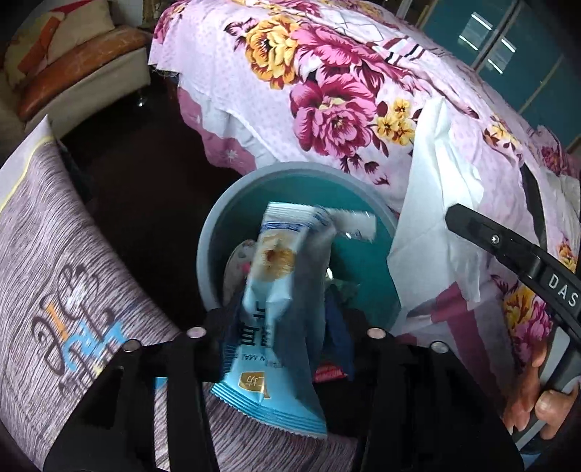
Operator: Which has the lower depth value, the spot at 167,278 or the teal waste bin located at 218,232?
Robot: Pretty sure it's the teal waste bin located at 218,232.
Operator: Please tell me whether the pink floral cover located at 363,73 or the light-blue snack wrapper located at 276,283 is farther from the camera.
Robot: The pink floral cover is the farther one.
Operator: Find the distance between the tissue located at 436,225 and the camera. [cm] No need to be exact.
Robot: It's about 12 cm away.
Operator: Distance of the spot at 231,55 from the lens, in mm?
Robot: 263 mm, roughly.
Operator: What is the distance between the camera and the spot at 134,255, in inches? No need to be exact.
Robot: Its depth is about 24 in.
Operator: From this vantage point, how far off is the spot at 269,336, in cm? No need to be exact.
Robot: The camera is 9 cm from the spot at 269,336.
